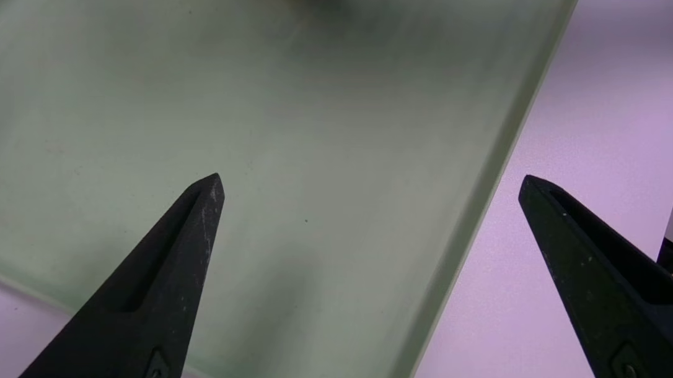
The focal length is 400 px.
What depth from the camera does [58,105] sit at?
19.7 cm

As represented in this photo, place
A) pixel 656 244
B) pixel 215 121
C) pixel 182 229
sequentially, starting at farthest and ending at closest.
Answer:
pixel 656 244
pixel 215 121
pixel 182 229

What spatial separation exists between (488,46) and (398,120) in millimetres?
88

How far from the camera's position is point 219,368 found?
0.193m

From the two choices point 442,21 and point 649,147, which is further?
point 649,147

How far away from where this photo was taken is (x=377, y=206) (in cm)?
22.8

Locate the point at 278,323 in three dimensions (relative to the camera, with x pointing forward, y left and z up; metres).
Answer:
(0.203, 0.030, -0.069)

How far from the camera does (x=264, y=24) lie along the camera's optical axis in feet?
0.758

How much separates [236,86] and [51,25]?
93 mm

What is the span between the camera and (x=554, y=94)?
0.902ft

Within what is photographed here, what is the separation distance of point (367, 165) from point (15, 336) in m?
0.188

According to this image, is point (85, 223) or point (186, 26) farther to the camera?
point (186, 26)

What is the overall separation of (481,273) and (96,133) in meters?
0.224

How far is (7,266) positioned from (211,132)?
0.361ft

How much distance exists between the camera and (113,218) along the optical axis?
0.636ft

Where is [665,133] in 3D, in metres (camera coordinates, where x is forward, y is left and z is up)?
(0.294, -0.246, 0.041)

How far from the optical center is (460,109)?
0.830 ft

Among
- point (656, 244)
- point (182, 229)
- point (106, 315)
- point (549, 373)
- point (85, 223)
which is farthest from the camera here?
point (656, 244)

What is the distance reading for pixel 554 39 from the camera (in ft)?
0.921

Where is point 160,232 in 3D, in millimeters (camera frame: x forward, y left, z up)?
(91, 40, -10)

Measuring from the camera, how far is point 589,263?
0.088 meters

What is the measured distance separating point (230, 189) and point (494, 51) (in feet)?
0.637
